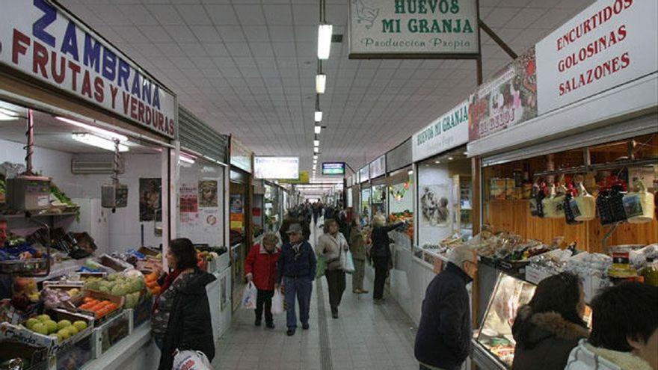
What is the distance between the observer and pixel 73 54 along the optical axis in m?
2.66

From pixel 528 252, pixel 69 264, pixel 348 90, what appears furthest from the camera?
pixel 348 90

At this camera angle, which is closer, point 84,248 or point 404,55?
point 404,55

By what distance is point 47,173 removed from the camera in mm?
7590

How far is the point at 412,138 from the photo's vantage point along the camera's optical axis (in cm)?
715

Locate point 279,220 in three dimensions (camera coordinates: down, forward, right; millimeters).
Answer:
(1498, 19641, -2120)

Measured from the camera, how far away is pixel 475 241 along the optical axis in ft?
13.9

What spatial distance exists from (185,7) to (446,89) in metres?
6.43

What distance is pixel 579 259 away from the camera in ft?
9.44

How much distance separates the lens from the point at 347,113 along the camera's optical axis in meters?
13.5

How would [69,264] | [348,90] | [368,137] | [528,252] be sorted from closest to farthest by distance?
[528,252], [69,264], [348,90], [368,137]

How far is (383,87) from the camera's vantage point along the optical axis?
10578 millimetres

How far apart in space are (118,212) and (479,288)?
674cm

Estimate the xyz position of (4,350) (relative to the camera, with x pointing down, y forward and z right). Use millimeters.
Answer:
(884, 2453, -1730)

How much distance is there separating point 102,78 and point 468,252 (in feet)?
9.03

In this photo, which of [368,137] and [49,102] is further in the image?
[368,137]

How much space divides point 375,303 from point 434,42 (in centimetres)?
535

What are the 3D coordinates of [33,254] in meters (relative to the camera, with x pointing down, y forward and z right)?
(0.80, 5.32, -3.42)

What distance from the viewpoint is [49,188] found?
2.76m

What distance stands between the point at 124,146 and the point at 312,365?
4.12 m

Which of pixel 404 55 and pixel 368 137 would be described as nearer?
pixel 404 55

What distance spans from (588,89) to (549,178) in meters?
1.26

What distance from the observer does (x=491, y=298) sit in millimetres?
3840
